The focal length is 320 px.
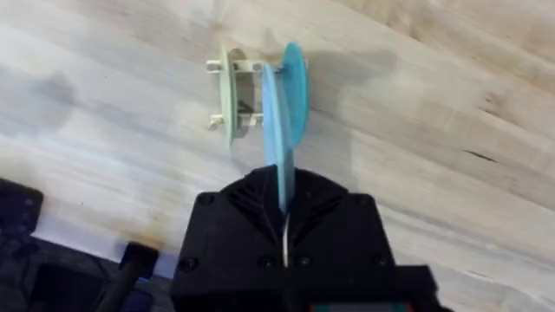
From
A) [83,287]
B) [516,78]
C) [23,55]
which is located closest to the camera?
[23,55]

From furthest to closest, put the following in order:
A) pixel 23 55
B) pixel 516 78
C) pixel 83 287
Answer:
pixel 83 287 → pixel 516 78 → pixel 23 55

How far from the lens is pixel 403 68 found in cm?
42.1

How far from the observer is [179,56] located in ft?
1.32

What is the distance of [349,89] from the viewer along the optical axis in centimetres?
42.5

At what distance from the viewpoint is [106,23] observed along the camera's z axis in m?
0.39

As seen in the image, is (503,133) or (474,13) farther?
(503,133)

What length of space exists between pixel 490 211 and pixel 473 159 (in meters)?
0.09

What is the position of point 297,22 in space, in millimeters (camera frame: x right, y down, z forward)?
(21, -162, 400)

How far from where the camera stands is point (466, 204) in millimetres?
477

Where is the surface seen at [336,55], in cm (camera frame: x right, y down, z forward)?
(7.2, -12.6, 41.2)

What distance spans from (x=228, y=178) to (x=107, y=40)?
232 millimetres

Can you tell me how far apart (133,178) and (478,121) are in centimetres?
48.7

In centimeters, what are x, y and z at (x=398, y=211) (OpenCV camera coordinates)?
(17.5, 8.9, 47.4)

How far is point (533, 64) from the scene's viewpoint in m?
0.43

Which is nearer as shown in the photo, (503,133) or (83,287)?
(503,133)

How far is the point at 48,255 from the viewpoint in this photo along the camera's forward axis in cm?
140.2

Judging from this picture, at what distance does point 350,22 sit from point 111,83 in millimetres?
316

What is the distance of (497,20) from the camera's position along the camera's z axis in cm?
41.1

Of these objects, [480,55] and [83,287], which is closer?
[480,55]

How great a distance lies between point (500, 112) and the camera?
442 mm

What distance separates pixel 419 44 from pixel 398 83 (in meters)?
0.06

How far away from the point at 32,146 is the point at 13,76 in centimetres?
9.2
